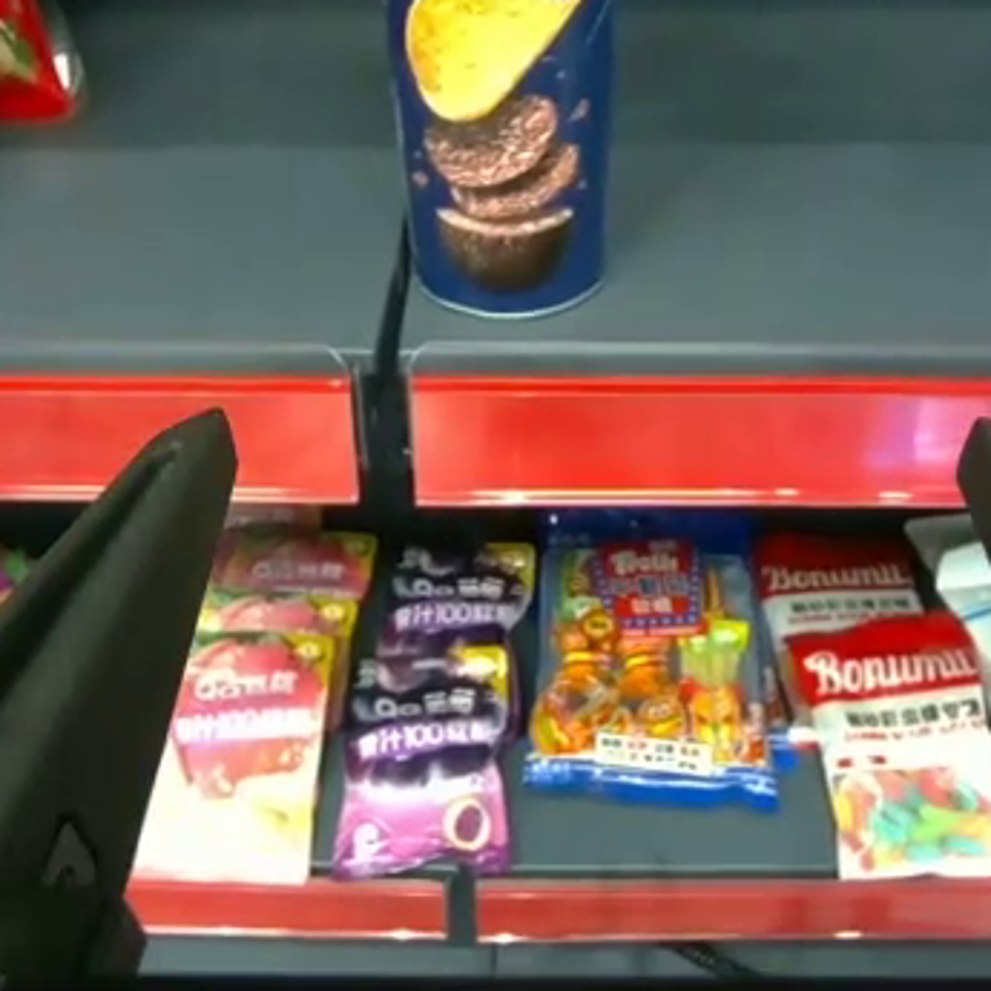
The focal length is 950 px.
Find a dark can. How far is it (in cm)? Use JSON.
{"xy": [498, 18], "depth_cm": 23.4}
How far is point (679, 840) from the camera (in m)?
0.59
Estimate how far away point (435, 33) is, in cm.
24.1
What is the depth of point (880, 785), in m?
0.60
